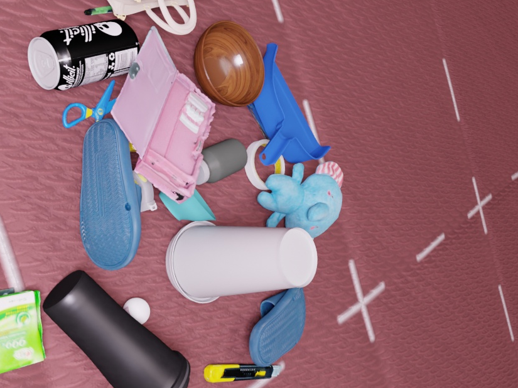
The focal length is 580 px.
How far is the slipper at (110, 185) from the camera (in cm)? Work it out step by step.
Opposite edges: (110, 118), (110, 270)
True size across the line of sight ≈ 21.3 cm
Size in the image = 270 - 118 = 152 px
Distance = focal length · true size / size in the image = 580 · 21.3 / 152 = 81.3 cm
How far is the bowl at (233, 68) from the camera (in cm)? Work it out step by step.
Opposite edges: (229, 21), (229, 106)
True size across the line of sight ≈ 14.7 cm
Size in the image = 106 - 21 = 85 px
Distance = focal length · true size / size in the image = 580 · 14.7 / 85 = 100.3 cm
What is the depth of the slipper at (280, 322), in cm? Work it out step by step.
Opposite edges: (292, 288), (265, 366)
True size across the line of sight ≈ 14.7 cm
Size in the image = √((292 - 265)² + (366 - 288)²) = 83 px
Distance = focal length · true size / size in the image = 580 · 14.7 / 83 = 102.7 cm
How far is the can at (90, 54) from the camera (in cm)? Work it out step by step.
Opposite edges: (29, 67), (138, 40)
True size across the line of sight ≈ 15.8 cm
Size in the image = √((138 - 29)² + (67 - 40)²) = 112 px
Distance = focal length · true size / size in the image = 580 · 15.8 / 112 = 81.8 cm
